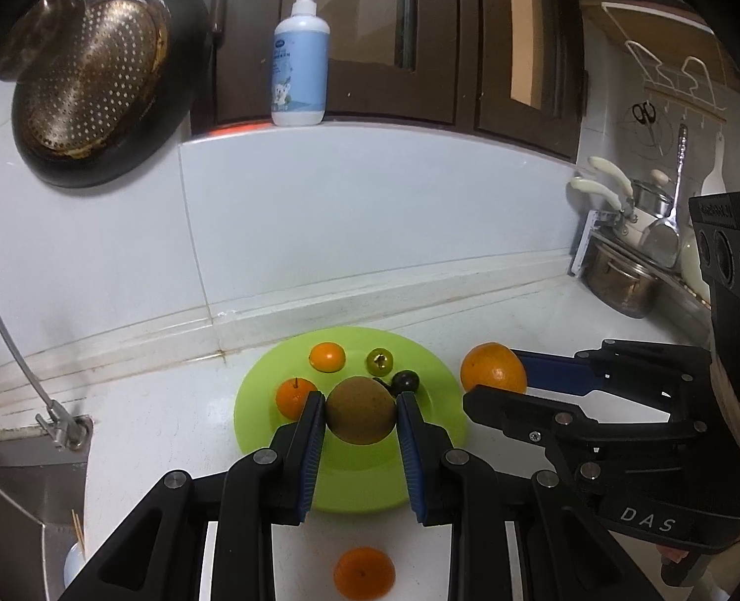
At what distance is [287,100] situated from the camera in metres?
0.250

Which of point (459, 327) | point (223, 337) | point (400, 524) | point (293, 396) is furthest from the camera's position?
point (459, 327)

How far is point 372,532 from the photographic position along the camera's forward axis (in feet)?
0.587

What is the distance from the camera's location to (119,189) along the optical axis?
0.206 metres

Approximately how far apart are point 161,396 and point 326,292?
0.780 feet

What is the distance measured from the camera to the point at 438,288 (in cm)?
43.7

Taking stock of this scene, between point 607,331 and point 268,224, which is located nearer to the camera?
point 268,224

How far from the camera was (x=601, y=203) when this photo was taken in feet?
1.840

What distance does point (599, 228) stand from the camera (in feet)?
1.674

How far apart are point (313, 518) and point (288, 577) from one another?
0.178ft

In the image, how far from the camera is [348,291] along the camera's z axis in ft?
1.265

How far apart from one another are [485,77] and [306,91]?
0.312 meters

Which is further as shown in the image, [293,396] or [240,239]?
[240,239]

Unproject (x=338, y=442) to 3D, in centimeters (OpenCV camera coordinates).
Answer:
(-2.7, 12.4, 24.4)

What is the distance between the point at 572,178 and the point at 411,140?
1.250 feet

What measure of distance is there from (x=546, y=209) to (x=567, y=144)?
219mm

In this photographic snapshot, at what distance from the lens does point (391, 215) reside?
1.185ft

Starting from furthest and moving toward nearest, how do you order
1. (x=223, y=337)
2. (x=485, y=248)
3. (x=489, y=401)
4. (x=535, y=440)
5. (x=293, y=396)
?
1. (x=485, y=248)
2. (x=223, y=337)
3. (x=293, y=396)
4. (x=489, y=401)
5. (x=535, y=440)

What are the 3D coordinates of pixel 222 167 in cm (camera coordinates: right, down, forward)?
(-14.0, -13.1, 24.9)

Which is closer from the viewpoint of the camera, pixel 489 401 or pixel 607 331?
pixel 489 401

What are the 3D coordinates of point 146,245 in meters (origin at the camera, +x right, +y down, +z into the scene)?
(-0.228, -0.061, 0.248)

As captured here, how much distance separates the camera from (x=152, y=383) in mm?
282

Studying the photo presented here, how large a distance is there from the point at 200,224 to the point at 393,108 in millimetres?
284
